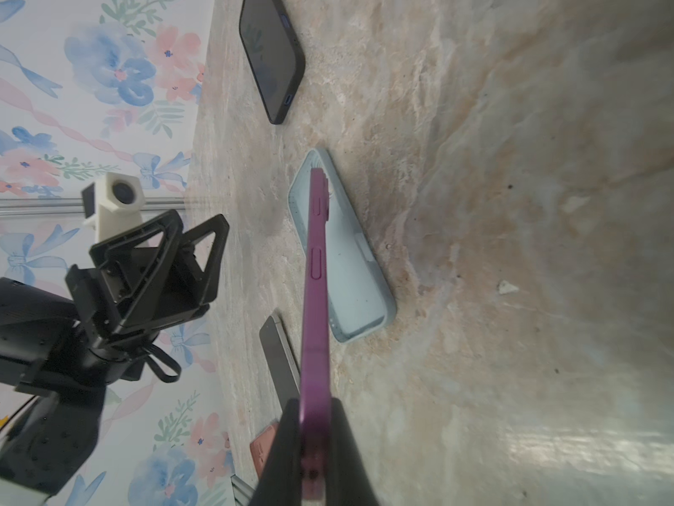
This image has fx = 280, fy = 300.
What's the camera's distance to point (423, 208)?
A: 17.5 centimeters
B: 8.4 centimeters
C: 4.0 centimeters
A
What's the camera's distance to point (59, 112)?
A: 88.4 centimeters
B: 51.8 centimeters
B
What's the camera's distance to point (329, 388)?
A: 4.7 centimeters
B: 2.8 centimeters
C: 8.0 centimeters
C
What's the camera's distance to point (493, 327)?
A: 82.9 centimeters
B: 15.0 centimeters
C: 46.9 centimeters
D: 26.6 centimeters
B
